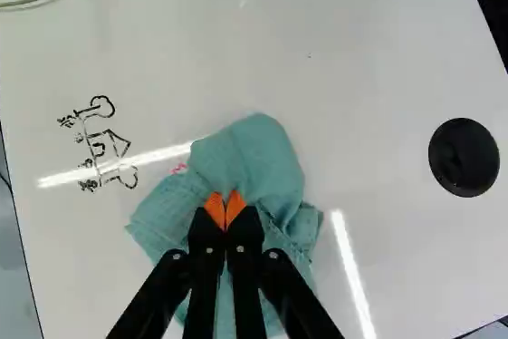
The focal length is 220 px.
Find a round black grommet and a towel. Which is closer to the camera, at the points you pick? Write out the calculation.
Round black grommet: pixel (464, 157), depth ≈ 23.9 cm
Towel: pixel (255, 159), depth ≈ 20.6 cm
Compare the depths: 20.6 < 23.9
Closer to the camera: towel
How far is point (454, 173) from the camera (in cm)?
23.8
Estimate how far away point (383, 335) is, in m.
0.224
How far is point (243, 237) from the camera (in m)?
0.133
